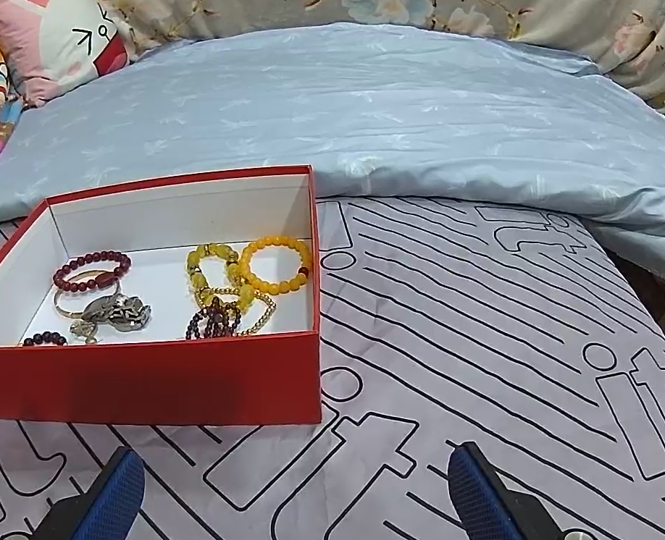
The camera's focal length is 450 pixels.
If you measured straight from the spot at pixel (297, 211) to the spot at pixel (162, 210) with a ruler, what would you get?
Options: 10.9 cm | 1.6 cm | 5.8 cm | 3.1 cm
10.9 cm
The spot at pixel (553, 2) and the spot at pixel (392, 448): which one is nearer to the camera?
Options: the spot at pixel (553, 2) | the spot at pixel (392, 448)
the spot at pixel (392, 448)
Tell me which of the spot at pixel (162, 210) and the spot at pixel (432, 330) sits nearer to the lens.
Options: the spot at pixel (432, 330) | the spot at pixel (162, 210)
the spot at pixel (432, 330)
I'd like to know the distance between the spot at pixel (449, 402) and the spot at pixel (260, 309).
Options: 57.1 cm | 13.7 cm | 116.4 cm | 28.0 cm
13.7 cm
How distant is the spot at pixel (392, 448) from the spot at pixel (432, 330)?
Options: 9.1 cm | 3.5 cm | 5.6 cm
9.1 cm
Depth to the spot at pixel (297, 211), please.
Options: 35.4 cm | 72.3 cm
35.4 cm
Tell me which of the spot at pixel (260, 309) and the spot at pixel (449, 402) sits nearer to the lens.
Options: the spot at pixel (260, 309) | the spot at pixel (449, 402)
the spot at pixel (449, 402)
